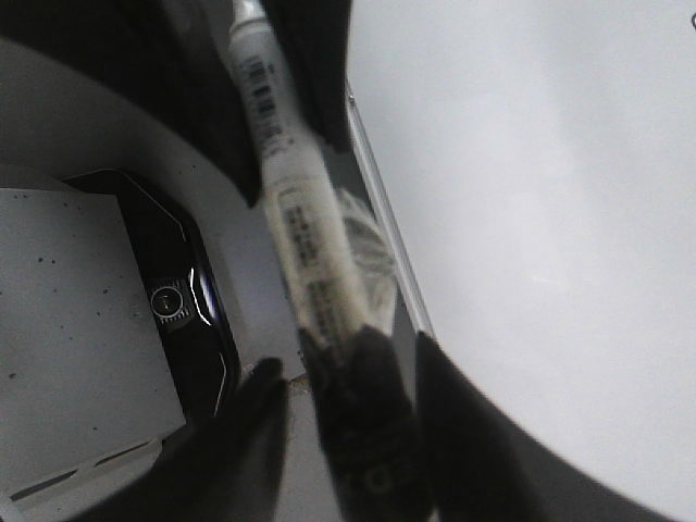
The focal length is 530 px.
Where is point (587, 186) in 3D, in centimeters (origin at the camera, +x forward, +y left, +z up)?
(29.1, -13.1, 3.4)

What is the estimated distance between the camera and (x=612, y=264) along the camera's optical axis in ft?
0.94

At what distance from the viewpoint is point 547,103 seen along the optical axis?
300mm

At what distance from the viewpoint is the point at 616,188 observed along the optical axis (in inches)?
11.06

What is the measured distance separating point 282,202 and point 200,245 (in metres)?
0.97

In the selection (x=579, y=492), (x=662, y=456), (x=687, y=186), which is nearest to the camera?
(x=579, y=492)

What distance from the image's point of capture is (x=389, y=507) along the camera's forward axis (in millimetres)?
94

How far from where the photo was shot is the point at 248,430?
0.08m

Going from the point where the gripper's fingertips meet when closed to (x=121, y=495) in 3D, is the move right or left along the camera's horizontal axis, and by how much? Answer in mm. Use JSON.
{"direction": "left", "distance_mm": 30}

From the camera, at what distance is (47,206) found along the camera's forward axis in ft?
2.20

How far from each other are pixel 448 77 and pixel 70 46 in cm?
28.7

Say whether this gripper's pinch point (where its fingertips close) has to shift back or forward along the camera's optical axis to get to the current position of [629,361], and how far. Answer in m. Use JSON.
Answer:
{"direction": "forward", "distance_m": 0.172}

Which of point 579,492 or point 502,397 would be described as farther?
point 502,397

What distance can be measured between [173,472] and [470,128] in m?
0.30

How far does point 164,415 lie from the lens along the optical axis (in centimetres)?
78.6

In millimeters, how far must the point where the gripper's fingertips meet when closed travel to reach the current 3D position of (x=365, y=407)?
20

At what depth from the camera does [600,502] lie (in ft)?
0.20

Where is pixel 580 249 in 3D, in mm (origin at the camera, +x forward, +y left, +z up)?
(299, -131, -1)

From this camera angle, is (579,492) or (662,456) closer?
(579,492)

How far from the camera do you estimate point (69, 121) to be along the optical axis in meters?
1.06

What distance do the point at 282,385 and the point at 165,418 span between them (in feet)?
2.51

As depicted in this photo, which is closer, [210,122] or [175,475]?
[175,475]

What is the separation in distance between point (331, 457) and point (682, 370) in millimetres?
246

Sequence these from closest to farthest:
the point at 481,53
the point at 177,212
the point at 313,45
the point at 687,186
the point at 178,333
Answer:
the point at 313,45, the point at 687,186, the point at 481,53, the point at 178,333, the point at 177,212

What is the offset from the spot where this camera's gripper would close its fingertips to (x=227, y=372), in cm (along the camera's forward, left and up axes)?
(84.9, 21.3, -19.1)

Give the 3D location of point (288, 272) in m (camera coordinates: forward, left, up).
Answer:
(0.112, 0.012, -0.005)
